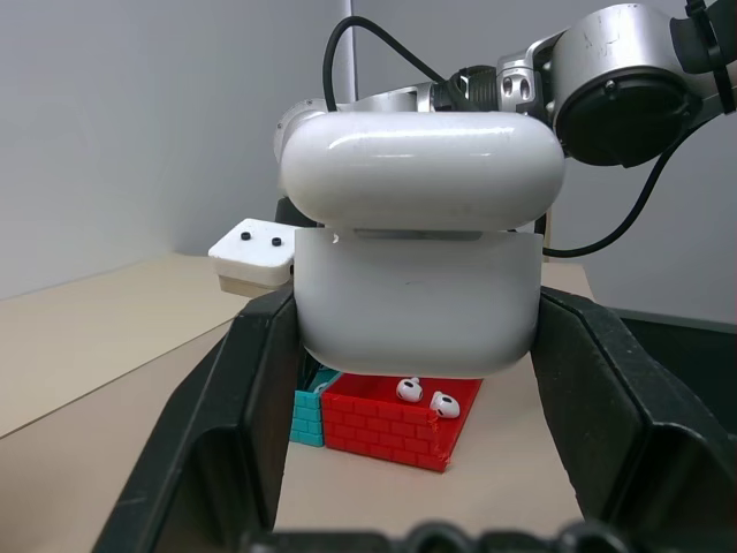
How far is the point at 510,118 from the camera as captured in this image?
0.246 ft

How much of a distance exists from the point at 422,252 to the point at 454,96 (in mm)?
235

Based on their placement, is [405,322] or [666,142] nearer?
[405,322]

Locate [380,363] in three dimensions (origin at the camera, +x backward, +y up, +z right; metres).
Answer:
(-0.090, -0.017, 0.002)

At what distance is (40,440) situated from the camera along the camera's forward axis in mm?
291

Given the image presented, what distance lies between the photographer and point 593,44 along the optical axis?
0.244 metres

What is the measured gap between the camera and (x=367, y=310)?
0.089 metres

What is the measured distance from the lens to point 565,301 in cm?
8.7

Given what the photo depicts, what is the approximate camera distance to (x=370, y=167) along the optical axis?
0.240ft

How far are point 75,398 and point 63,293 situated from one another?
384mm

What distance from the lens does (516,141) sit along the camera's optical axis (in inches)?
2.83

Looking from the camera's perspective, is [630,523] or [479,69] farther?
[479,69]

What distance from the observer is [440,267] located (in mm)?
87

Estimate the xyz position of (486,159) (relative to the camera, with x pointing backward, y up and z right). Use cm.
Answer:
(-7.2, 1.9, 1.9)

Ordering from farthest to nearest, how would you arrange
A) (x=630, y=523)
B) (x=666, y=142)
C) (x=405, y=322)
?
(x=666, y=142) > (x=405, y=322) > (x=630, y=523)

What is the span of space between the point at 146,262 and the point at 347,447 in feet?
2.301

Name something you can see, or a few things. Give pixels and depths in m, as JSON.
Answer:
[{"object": "case", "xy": [420, 300], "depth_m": 0.087}]

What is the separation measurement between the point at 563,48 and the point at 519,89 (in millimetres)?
31
